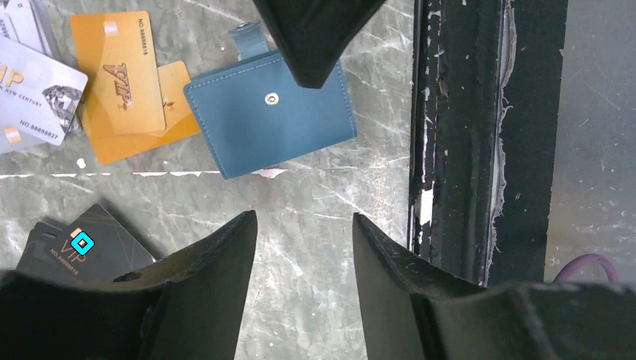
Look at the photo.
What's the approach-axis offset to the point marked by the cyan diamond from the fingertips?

Roughly 3.2 cm

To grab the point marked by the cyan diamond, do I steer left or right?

Left

